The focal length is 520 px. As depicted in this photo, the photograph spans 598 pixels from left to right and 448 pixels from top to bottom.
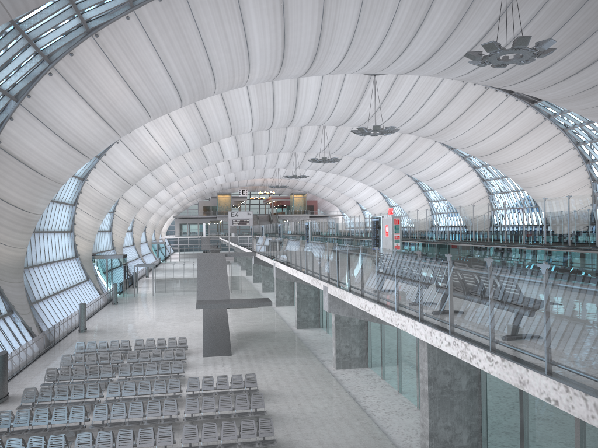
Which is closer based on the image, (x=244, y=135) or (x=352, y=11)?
(x=352, y=11)

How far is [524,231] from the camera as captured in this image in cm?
1540

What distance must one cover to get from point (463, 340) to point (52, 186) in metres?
27.3

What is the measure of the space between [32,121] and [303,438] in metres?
19.3

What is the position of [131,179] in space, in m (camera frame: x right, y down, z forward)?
(-14.96, -3.98, 46.16)

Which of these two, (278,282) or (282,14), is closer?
(282,14)

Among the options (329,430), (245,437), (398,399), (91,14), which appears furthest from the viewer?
(91,14)

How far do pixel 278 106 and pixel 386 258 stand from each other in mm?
38139

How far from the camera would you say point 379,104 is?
42.6 meters

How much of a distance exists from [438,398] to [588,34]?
2540 cm

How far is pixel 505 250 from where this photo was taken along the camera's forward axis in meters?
13.8

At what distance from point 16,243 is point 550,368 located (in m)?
28.9

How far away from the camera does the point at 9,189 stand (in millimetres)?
25957

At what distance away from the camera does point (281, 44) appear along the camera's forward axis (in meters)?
28.0

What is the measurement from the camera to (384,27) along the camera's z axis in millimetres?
28330

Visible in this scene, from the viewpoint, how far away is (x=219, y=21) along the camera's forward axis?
25075mm

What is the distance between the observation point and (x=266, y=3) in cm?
2503

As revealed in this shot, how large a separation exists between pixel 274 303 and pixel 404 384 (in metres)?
26.2

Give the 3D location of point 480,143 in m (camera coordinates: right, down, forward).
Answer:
(18.29, -8.07, 52.07)

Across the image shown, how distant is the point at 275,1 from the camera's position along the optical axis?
82.2 feet

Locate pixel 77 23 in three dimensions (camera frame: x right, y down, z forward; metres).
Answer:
(-9.15, -8.30, 21.43)

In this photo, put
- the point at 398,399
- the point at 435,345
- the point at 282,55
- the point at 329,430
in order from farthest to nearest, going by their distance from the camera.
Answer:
the point at 282,55 > the point at 398,399 > the point at 329,430 > the point at 435,345

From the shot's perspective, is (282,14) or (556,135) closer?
(282,14)
